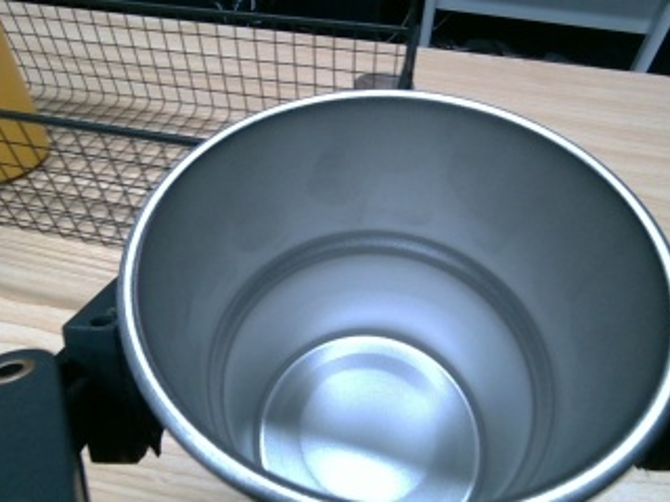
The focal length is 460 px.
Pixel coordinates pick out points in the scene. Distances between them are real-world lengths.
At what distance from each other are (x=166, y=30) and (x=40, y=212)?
27.3 cm

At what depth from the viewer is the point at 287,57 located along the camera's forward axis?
1.338 feet

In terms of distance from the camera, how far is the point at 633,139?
0.319 m

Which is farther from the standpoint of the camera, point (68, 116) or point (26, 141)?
point (68, 116)

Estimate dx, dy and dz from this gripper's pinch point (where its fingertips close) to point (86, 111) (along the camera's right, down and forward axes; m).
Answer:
(-0.196, -0.114, 0.228)

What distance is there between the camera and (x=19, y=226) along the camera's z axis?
250mm

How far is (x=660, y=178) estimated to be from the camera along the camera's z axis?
0.946 feet

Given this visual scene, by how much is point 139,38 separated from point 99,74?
0.074 meters

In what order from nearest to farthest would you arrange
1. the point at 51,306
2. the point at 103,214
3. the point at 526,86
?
1. the point at 51,306
2. the point at 103,214
3. the point at 526,86

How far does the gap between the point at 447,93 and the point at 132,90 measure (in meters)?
0.252

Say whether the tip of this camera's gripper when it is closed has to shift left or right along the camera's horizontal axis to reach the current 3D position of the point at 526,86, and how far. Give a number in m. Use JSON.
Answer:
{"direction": "right", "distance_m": 0.148}

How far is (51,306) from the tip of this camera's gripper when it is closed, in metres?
0.176

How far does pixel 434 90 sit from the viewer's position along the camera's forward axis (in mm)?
364

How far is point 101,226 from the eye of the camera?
25.2cm

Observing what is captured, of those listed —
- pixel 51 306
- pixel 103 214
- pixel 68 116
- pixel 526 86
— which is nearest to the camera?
pixel 51 306

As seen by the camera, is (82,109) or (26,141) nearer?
(26,141)

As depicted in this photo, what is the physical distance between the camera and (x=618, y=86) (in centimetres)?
37.3

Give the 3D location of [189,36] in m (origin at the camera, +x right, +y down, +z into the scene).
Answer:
(-0.141, -0.208, 0.438)

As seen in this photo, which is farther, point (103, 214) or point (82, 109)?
point (82, 109)

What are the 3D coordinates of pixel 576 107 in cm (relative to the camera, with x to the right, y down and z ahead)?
(18.6, -11.1, 34.9)

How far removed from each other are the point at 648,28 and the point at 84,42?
1746 mm

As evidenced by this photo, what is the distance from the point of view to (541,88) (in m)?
0.370

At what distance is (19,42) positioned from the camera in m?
0.424

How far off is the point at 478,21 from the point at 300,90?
6.332 feet

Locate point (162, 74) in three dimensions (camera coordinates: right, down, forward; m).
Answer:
(-0.147, -0.150, 0.384)

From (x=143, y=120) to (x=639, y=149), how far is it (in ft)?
1.160
